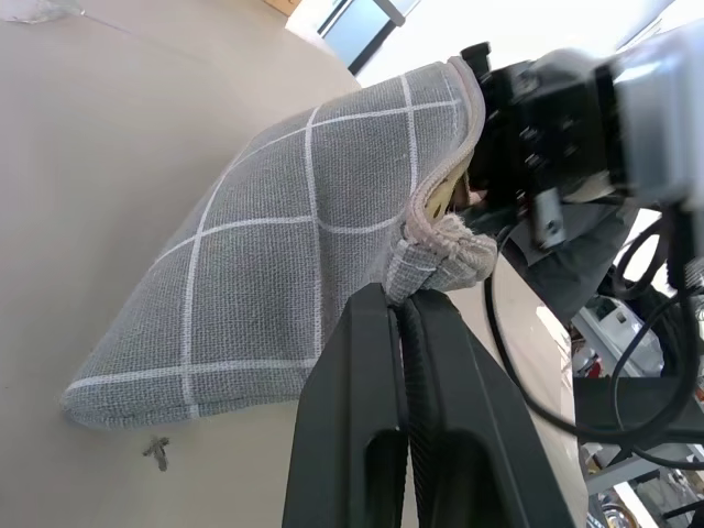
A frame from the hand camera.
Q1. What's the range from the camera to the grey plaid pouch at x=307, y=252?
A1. 12.9cm.

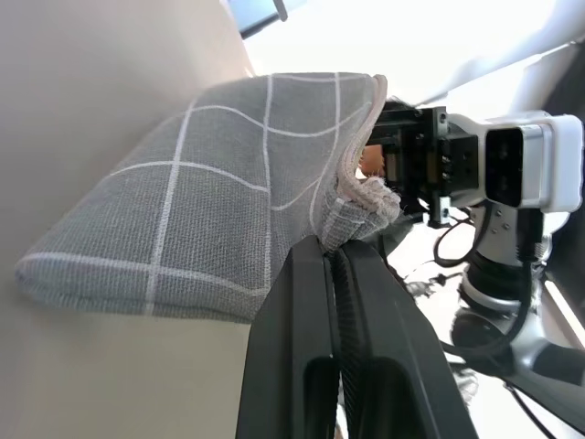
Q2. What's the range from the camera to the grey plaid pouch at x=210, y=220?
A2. 11.6cm.

